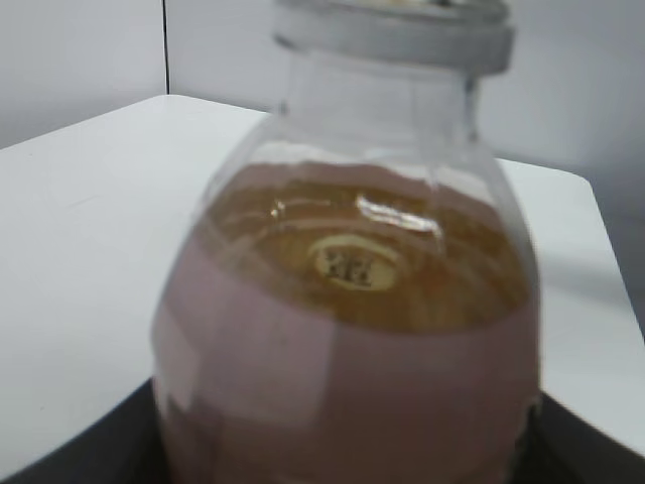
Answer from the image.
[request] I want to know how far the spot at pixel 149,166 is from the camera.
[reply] Around 393 mm.
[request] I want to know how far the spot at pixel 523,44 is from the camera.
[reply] Around 455 mm.
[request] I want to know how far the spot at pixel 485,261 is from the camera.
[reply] Around 327 mm.
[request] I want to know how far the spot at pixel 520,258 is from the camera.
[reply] Around 332 mm.
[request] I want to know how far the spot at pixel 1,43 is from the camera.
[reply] Around 428 mm.
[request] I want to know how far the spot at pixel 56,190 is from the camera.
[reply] Around 338 mm.
